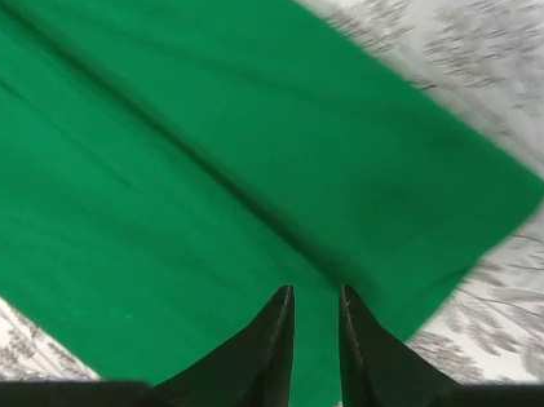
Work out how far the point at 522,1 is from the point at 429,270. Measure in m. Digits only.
0.098
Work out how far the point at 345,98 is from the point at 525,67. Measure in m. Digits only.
0.061
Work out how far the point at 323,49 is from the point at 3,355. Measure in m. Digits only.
0.250
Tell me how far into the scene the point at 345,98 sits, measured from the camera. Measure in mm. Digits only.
182
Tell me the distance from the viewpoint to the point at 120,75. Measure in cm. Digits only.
20.8
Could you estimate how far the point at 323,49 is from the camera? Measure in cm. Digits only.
18.0
